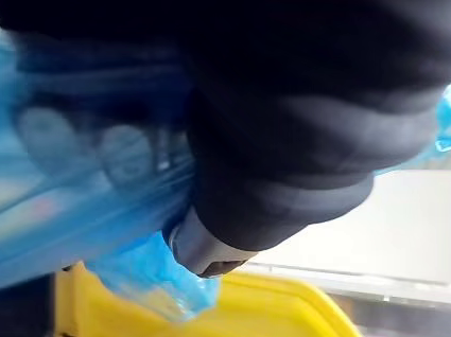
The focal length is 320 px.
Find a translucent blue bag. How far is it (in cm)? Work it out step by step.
Position in the image: (19, 158)
Endpoints: (29, 37), (35, 275)
Size in the image = √((35 - 29)² + (275 - 37)²) = 238 px
Physical size ≈ 9.8 cm
Distance from the camera = focal length · physical size / size in the image = 320 · 9.8 / 238 = 13.2 cm
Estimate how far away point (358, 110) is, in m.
0.073
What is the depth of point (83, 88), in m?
0.131
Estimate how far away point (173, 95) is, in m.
0.127
